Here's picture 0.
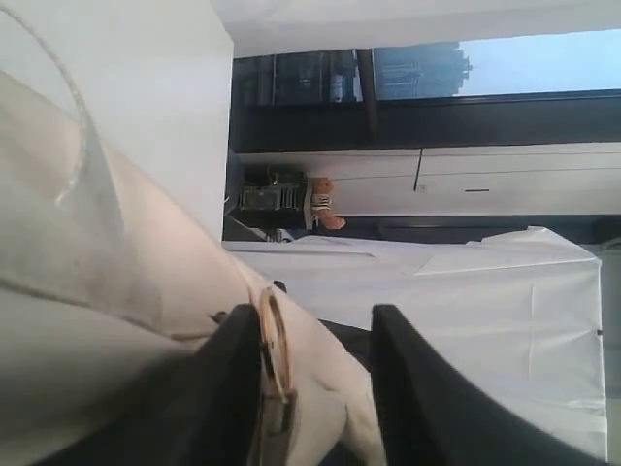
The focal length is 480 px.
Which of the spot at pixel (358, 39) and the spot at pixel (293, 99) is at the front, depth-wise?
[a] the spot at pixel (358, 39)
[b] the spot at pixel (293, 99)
a
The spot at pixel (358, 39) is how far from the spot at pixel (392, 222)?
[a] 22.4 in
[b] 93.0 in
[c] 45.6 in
b
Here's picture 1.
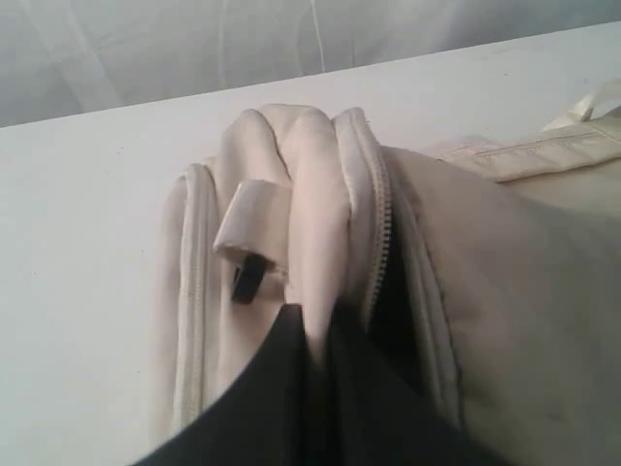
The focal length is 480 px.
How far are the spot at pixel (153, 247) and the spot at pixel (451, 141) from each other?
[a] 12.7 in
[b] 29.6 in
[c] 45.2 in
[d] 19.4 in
a
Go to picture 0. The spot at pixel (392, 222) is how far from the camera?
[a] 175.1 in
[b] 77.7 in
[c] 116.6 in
c
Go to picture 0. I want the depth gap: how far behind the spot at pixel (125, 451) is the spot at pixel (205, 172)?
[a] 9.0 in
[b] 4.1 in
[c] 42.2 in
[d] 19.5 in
d
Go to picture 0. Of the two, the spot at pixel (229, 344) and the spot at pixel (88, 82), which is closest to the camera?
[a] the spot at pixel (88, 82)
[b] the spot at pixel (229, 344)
b
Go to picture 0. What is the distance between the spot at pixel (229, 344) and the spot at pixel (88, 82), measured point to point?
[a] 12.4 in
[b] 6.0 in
a
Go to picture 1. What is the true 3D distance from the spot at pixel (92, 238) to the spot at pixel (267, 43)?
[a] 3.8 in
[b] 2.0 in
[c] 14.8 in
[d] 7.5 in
c
